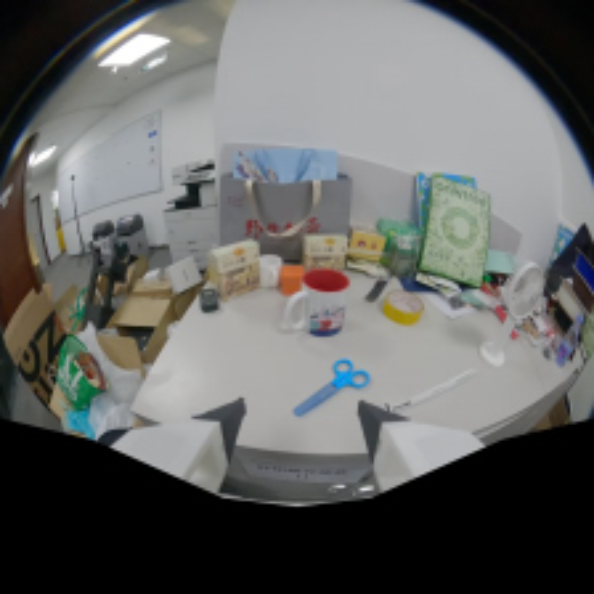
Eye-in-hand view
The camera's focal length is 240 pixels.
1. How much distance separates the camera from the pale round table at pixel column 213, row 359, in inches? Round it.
roughly 14 in
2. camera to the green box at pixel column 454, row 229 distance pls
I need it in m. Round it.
roughly 0.51 m
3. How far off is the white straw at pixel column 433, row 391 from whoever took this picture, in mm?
roughly 287 mm
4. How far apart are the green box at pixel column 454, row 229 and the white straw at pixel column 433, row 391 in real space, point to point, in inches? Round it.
roughly 18 in
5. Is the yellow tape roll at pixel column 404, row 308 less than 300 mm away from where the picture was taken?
no
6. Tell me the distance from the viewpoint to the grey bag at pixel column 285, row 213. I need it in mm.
roughly 509 mm
